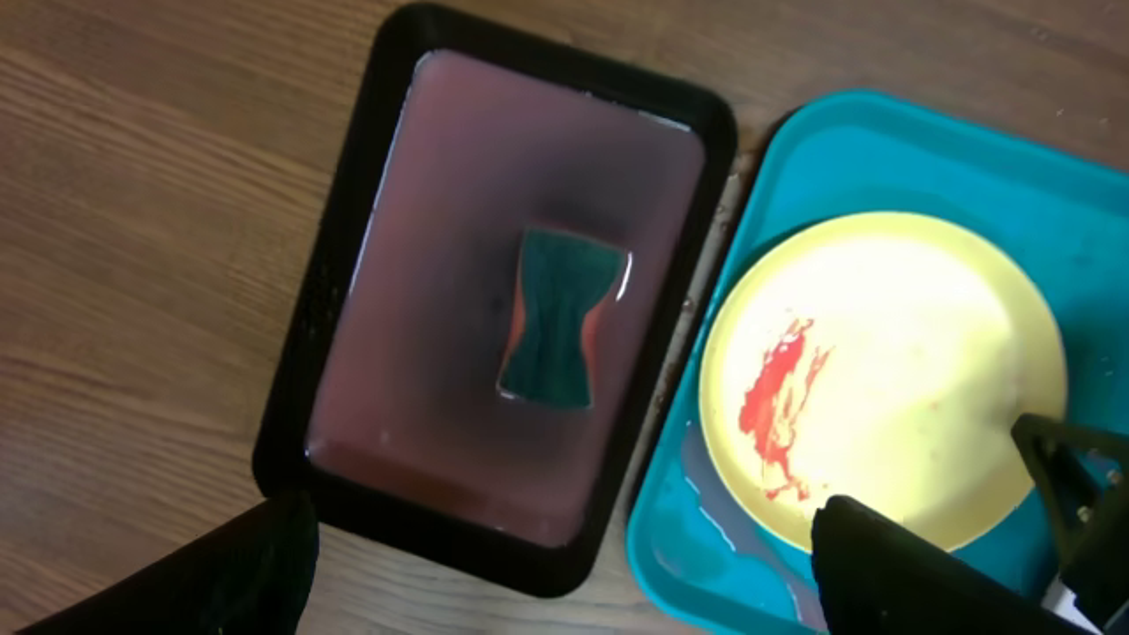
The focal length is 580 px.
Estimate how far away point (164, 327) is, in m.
0.336
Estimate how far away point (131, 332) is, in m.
0.338
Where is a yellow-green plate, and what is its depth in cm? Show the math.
Pixel: (900, 369)
Edge pixels: (700, 383), (1066, 379)
Apparent size = √((1066 - 700)² + (383 - 379)²) = 366 px
Actual size ≈ 19.0 cm
Depth = focal length · actual size / apparent size = 580 · 19.0 / 366 = 30.1 cm
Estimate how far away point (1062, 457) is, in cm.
28.1
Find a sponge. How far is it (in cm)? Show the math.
Pixel: (563, 316)
Edge pixels: (537, 400), (578, 236)
Apparent size = √((578 - 537)² + (400 - 236)²) = 169 px
Actual size ≈ 8.8 cm
Depth = focal length · actual size / apparent size = 580 · 8.8 / 169 = 30.2 cm
